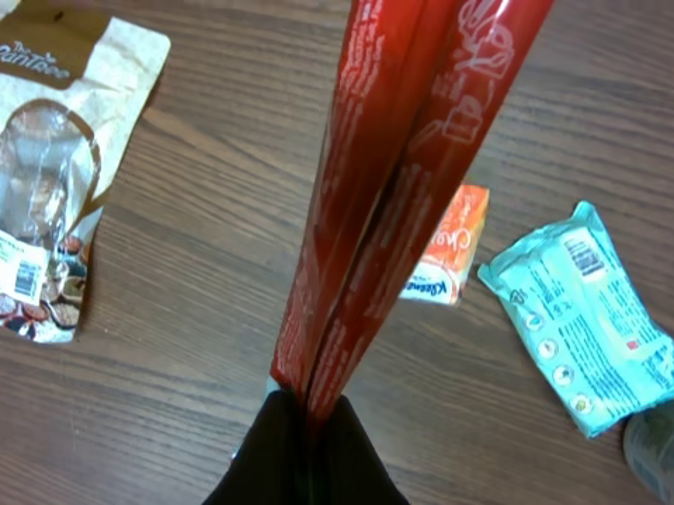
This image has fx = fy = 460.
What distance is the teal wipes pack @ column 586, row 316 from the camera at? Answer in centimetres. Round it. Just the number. 28
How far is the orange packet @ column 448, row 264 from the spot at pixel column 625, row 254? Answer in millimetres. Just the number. 114
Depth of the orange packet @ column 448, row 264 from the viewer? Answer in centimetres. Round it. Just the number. 27
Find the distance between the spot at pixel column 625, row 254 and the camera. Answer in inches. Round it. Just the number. 11
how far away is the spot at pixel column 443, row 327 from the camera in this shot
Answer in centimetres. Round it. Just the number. 30
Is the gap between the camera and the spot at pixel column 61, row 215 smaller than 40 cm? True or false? true
